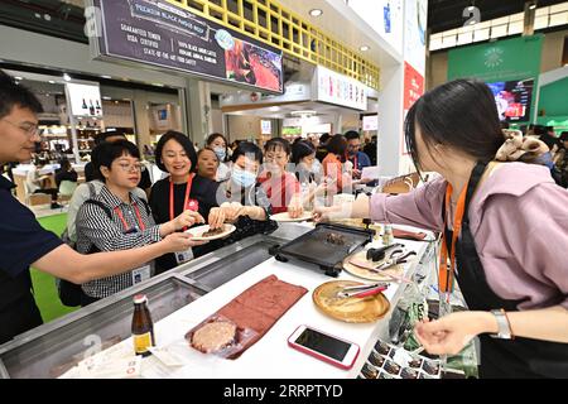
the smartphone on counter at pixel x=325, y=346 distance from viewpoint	74.4 centimetres
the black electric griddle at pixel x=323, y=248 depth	115.3 centimetres
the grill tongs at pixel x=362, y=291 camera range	89.8 centimetres
